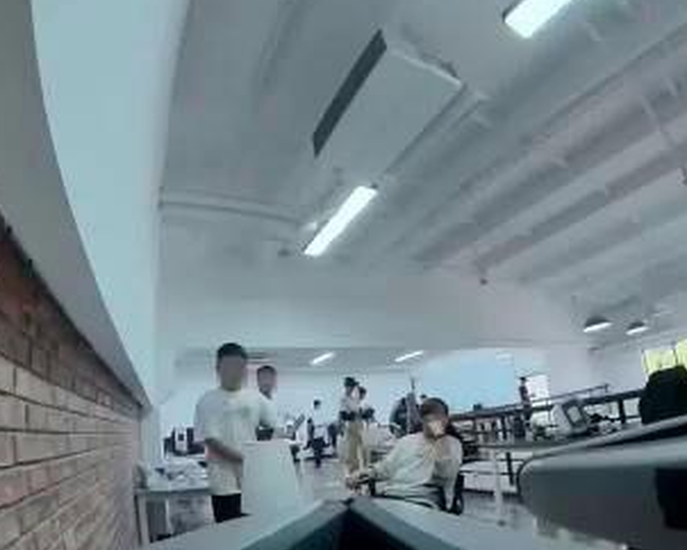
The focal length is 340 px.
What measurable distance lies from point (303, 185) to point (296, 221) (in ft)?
1.099

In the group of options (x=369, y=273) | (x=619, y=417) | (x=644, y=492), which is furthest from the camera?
(x=369, y=273)

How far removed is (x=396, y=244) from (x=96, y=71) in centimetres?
417.0

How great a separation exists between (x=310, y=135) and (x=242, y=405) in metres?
1.917

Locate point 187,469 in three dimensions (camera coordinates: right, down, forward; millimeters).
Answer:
(-1215, 1447, 2208)

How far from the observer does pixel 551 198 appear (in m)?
3.825

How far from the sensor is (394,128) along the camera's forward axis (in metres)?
2.039

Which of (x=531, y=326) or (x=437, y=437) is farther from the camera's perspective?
(x=531, y=326)

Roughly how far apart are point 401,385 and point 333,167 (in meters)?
3.284

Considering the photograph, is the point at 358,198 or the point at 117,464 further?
the point at 358,198

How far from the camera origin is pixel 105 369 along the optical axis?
3.928 ft

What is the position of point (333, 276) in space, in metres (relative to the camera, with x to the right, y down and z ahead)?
(-0.127, 0.010, 4.277)

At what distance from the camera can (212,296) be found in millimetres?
3579

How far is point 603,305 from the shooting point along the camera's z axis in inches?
203.97

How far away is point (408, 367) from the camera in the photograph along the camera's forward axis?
466.3cm

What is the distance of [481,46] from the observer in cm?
211.0

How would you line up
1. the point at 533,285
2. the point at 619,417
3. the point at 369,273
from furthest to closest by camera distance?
the point at 533,285 → the point at 369,273 → the point at 619,417

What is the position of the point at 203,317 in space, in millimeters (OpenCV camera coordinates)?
(-1481, 413, 3466)

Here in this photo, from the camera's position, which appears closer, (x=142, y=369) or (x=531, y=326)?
(x=142, y=369)

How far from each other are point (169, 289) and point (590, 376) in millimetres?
6216

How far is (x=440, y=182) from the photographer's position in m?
3.482

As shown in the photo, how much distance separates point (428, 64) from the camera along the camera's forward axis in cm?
167.8

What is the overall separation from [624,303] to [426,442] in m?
5.176
